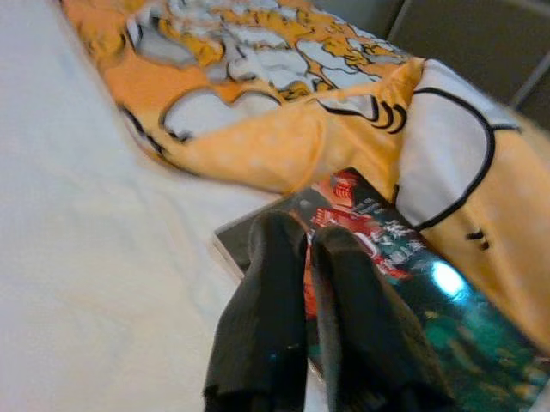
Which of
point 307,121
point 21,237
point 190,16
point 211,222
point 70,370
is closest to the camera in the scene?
point 70,370

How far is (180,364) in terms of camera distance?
188 millimetres

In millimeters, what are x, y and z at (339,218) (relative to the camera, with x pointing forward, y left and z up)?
(275, -48, -9)

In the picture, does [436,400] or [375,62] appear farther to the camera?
[375,62]

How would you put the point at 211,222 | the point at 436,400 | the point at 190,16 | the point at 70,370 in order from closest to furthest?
the point at 436,400 → the point at 70,370 → the point at 211,222 → the point at 190,16

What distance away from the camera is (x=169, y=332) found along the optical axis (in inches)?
7.83

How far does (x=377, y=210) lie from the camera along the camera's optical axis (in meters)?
0.285

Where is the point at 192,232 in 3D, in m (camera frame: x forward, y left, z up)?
(0.256, 0.063, -0.019)

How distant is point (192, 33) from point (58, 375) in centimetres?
50.0

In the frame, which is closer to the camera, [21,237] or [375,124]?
[21,237]

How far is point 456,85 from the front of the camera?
29.1 cm

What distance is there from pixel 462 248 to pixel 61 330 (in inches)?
10.71

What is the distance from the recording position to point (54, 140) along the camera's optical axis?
11.46 inches

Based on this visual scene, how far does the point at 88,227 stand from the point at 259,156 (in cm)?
14.4

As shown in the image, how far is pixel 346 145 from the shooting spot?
1.054ft

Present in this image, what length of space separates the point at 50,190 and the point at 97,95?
14.8 cm

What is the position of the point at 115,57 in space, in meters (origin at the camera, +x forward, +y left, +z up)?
(0.404, 0.189, 0.173)

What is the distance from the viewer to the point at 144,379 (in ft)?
0.584

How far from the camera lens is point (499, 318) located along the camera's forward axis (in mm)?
241

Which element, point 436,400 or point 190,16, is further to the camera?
point 190,16

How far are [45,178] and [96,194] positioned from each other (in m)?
0.039

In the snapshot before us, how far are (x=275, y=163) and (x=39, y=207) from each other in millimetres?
179

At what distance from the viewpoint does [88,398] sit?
165mm
